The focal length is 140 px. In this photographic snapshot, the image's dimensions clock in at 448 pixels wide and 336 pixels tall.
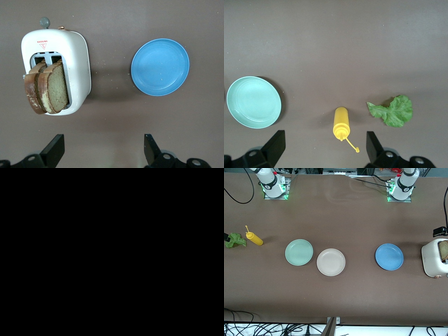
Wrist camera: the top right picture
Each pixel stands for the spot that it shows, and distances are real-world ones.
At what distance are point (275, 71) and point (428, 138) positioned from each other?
2.068ft

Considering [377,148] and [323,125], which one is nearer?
[377,148]

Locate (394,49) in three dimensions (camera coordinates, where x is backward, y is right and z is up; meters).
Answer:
(-0.466, 0.196, 0.118)

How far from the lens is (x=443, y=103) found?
1.634 feet

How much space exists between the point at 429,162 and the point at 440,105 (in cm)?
51.6

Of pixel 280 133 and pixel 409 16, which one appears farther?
pixel 409 16

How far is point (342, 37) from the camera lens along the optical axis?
46.4 cm

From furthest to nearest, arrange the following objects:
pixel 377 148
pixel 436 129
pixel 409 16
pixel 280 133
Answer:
pixel 436 129 > pixel 409 16 > pixel 280 133 > pixel 377 148

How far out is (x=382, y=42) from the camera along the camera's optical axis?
0.462 meters

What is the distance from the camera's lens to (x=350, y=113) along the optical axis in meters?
0.518

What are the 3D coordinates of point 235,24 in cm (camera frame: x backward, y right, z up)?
(-46.7, -34.0, 20.3)

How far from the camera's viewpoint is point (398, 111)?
19.58 inches

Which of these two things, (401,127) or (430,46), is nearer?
(430,46)

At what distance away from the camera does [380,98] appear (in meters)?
0.502

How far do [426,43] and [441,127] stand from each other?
1.058 ft

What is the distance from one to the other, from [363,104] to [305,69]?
9.75 inches

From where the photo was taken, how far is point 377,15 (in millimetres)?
446

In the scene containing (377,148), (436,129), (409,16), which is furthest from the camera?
(436,129)

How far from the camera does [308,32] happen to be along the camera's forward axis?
464 mm

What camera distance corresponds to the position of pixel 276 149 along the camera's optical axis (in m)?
0.128

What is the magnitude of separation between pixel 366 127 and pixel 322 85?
0.233 metres

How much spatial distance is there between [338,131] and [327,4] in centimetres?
39.4

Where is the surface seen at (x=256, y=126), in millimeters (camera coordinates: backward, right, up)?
(-521, -299, -160)
